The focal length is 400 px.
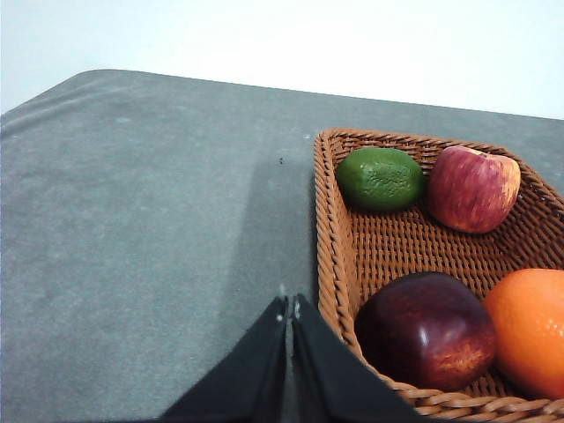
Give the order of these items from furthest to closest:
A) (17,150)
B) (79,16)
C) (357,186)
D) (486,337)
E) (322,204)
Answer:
(79,16), (17,150), (357,186), (322,204), (486,337)

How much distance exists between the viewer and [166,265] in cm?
30.1

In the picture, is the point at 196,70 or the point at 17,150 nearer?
the point at 17,150

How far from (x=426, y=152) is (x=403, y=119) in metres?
0.261

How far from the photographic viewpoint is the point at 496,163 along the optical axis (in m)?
0.323

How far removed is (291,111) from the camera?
624 millimetres

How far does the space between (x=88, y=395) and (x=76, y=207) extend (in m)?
0.190

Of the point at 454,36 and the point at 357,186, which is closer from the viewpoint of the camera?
the point at 357,186

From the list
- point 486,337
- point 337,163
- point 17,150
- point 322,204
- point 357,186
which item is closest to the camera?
point 486,337

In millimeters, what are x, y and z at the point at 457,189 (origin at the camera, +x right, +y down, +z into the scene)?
(134, -17, 328)

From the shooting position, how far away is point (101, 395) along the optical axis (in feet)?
0.695

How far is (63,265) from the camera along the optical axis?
11.37 inches

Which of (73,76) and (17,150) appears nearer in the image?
(17,150)

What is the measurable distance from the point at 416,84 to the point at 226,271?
0.565m

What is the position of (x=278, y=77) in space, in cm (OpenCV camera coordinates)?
(-2.7, -23.8, 71.2)

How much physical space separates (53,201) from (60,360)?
0.178 m

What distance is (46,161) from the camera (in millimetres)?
410

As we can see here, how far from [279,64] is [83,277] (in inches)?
20.93

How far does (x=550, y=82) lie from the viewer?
2.344 feet

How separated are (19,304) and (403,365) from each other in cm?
23.5

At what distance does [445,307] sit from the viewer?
197 mm

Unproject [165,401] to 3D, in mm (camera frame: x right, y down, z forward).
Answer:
(-68, 101, 213)

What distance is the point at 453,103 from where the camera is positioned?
2.417 feet
